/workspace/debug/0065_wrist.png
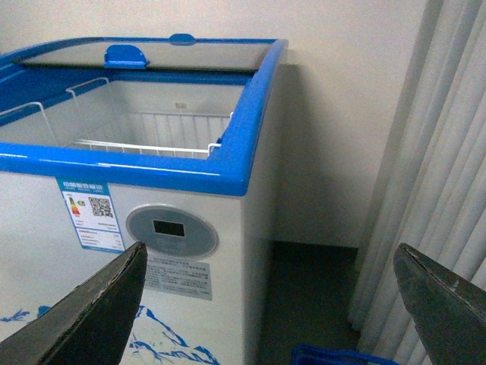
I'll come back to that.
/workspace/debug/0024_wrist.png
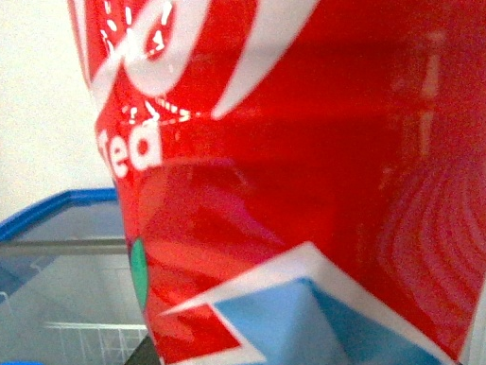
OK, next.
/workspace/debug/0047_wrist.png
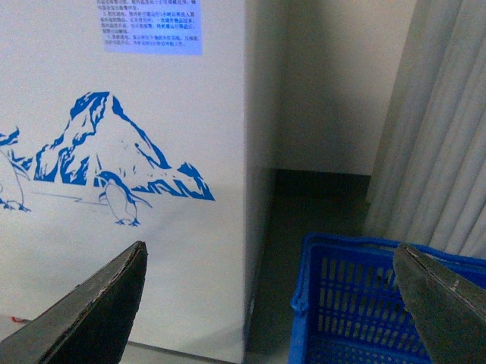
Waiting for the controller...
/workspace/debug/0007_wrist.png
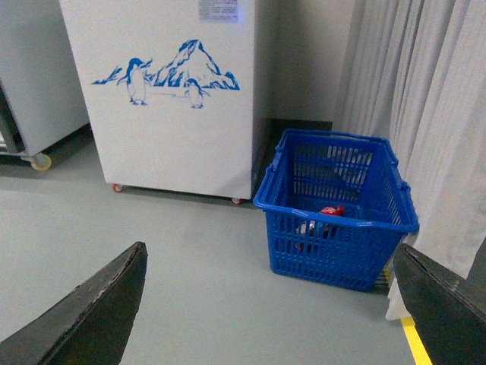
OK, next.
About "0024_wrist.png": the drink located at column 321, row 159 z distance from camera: 6 cm
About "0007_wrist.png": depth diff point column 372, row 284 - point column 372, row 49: -23 cm
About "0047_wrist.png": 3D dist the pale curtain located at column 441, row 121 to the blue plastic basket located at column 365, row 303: 37 cm
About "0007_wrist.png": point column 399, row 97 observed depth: 78 cm
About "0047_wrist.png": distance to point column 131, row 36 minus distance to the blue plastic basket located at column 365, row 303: -30 cm
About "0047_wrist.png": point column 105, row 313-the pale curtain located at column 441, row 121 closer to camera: point column 105, row 313
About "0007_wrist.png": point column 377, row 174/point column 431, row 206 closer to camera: point column 431, row 206
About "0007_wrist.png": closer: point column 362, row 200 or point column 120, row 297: point column 120, row 297
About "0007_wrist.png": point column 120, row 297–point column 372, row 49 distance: 110 cm
